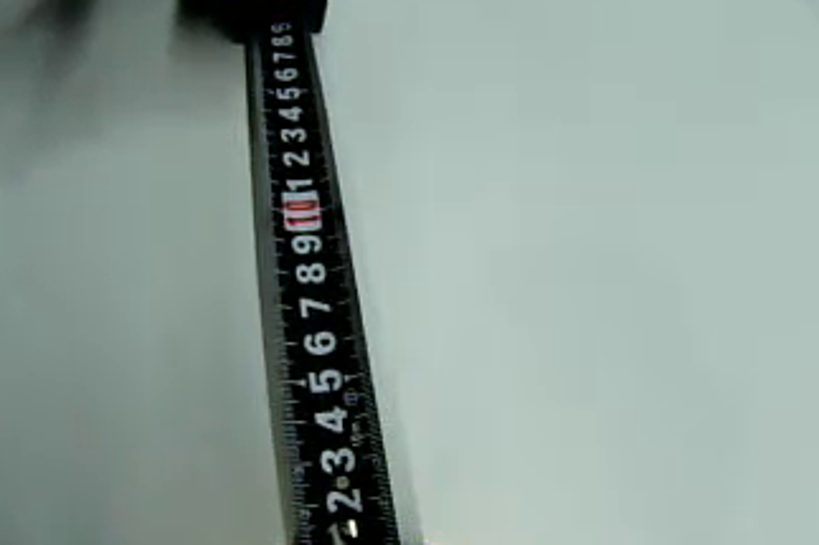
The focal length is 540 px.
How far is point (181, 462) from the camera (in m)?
0.13
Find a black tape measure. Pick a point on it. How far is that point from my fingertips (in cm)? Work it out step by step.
Where the fingertips would meet: at (376, 525), depth ≈ 12.5 cm
Black tape measure: at (328, 422), depth ≈ 11.8 cm
Forward = object depth − fingertip depth = 11.8 − 12.5 = -0.7 cm
Right of the fingertips ≈ -1.1 cm
Down from the fingertips ≈ -3.0 cm
Total distance = √(forward² + right² + down²) = √((-0.7)² + (-1.1)² + (-3.0)²) = 3.3 cm
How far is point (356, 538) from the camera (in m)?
0.11
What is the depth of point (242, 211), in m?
0.16
